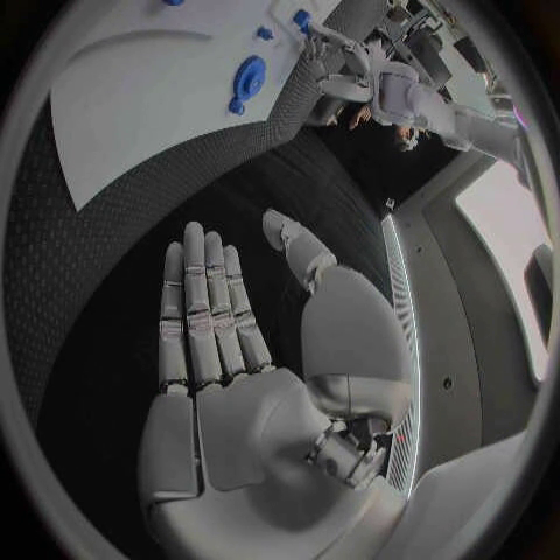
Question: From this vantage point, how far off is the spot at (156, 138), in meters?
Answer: 0.119

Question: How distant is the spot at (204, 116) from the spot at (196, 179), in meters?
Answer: 0.112

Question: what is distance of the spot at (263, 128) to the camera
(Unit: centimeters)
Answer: 34.2

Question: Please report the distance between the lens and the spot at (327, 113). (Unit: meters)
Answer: 1.009

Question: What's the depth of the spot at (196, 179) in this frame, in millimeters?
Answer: 252

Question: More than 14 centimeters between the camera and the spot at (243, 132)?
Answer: yes

